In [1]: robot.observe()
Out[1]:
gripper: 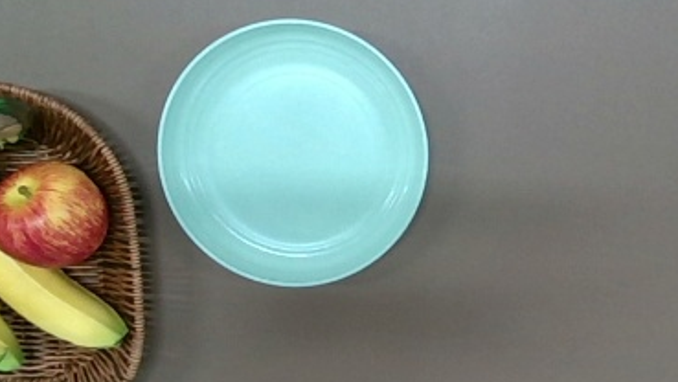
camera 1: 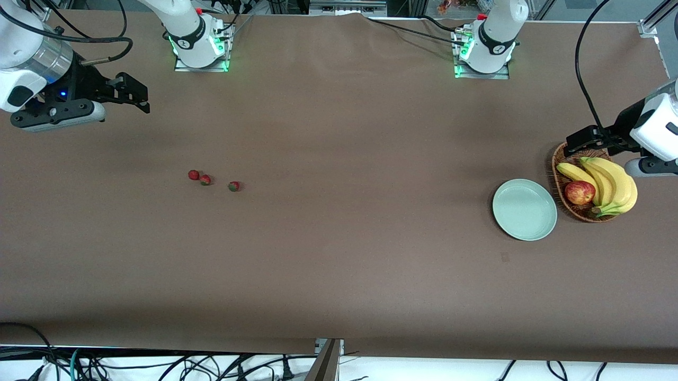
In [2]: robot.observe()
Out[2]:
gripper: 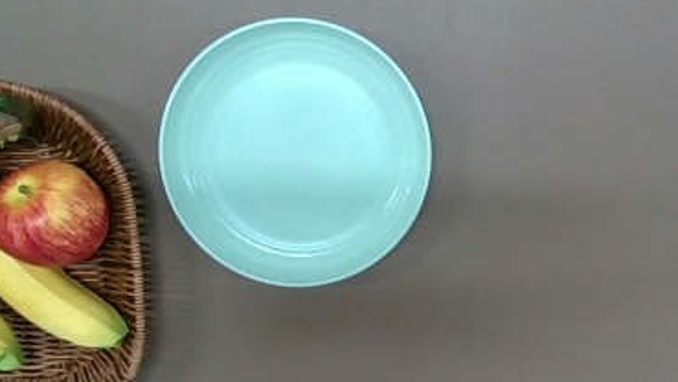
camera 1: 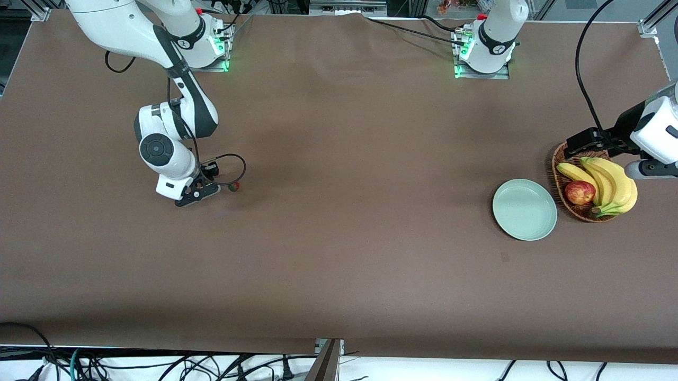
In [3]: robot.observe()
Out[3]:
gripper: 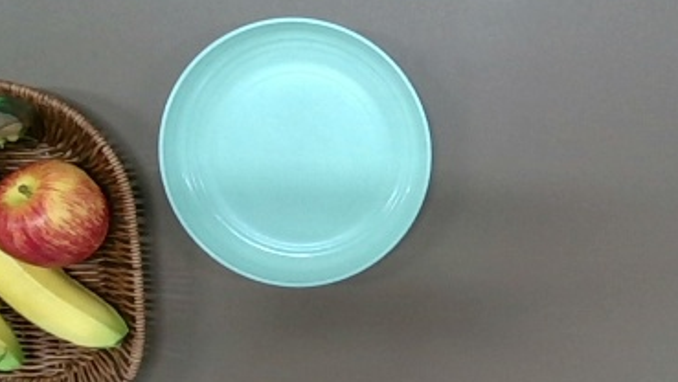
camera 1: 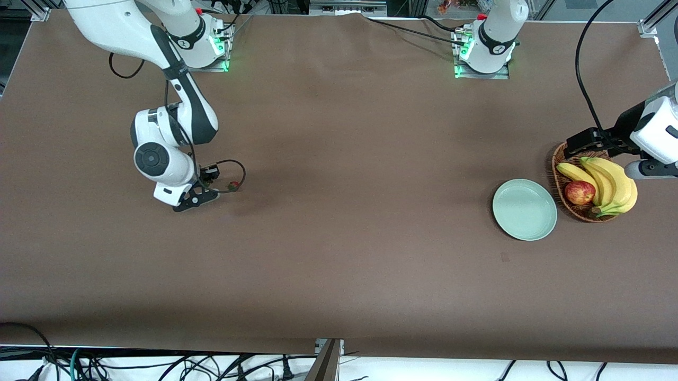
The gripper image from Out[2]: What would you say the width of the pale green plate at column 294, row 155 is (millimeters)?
199
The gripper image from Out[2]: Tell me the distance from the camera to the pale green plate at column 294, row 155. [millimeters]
537
